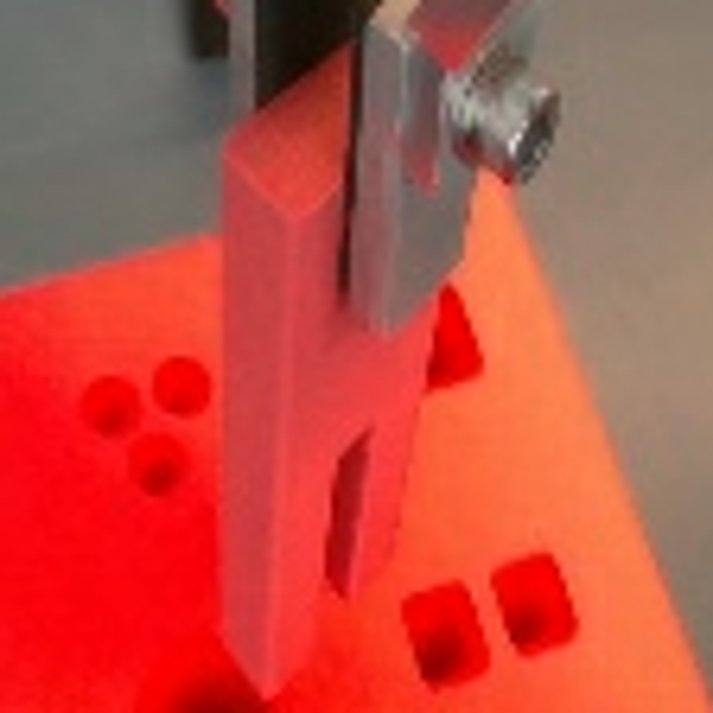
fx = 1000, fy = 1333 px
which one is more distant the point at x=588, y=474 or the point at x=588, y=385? The point at x=588, y=385
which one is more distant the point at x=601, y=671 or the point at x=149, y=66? The point at x=149, y=66
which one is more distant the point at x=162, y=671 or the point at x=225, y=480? The point at x=162, y=671
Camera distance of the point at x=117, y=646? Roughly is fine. About 24 cm
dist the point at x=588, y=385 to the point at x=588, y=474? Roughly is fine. About 8 cm
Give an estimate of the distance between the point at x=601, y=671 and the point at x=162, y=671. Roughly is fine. About 11 cm
